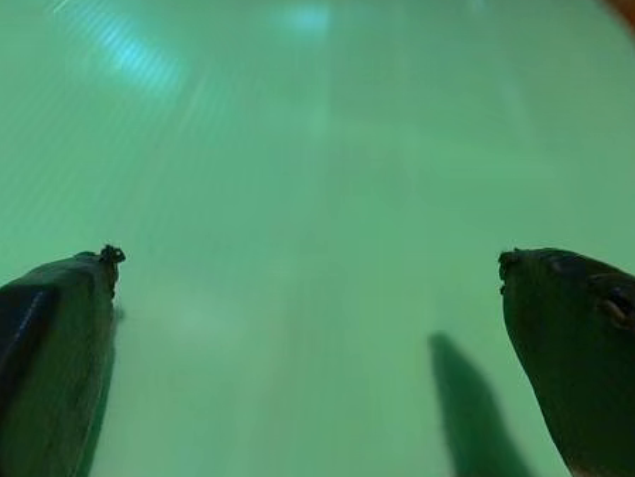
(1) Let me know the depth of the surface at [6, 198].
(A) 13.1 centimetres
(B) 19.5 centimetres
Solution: A
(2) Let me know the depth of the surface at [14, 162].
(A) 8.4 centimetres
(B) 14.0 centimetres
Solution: B
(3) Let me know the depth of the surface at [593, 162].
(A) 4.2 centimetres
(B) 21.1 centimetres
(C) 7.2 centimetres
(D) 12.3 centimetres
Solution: B
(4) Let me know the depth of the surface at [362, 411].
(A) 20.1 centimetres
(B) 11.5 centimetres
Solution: B
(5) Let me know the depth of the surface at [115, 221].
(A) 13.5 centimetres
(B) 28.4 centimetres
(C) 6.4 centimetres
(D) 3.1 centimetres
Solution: A
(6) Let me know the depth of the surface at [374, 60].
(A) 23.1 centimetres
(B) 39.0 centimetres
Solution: A
